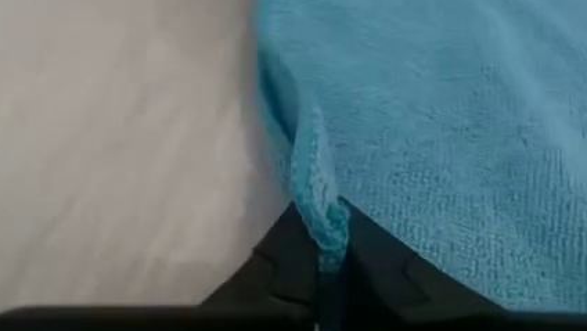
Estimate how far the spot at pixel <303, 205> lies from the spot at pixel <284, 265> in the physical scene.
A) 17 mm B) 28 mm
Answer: B) 28 mm
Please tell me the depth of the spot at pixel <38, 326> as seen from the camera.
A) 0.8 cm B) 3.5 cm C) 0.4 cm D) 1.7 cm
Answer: B) 3.5 cm
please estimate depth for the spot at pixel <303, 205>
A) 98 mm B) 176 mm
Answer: A) 98 mm
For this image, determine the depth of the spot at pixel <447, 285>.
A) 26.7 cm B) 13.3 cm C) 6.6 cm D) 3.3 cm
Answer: C) 6.6 cm
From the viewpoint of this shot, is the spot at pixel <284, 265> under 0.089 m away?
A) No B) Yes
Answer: B) Yes
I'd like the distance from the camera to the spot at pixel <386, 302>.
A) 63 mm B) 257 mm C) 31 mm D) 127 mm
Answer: A) 63 mm
